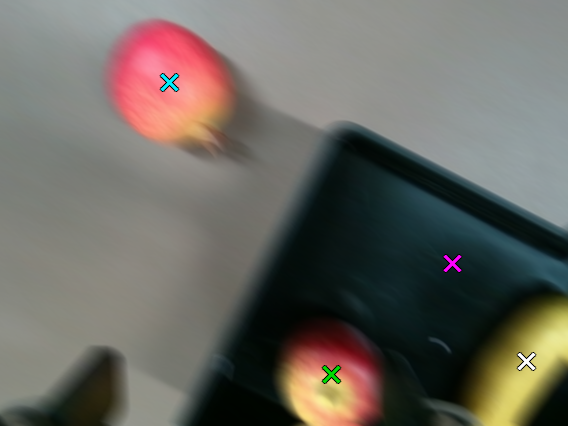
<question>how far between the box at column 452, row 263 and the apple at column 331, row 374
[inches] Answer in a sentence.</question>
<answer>The apple at column 331, row 374 lies at a distance from the box at column 452, row 263 of about 5.1 inches.</answer>
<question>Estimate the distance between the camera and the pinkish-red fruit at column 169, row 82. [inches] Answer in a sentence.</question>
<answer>The image puts the pinkish-red fruit at column 169, row 82 at a depth of 10.3 inches.</answer>
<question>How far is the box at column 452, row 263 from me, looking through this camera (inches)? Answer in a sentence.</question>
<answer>The z-distance from the camera to the box at column 452, row 263 is 13.2 inches.</answer>
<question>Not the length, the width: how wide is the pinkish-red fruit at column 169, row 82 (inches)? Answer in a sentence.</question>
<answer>Edge to edge, the pinkish-red fruit at column 169, row 82 spans 3.0 inches.</answer>
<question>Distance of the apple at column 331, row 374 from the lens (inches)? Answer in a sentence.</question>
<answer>From the viewpoint of this photo, the apple at column 331, row 374 is 11.4 inches away.</answer>
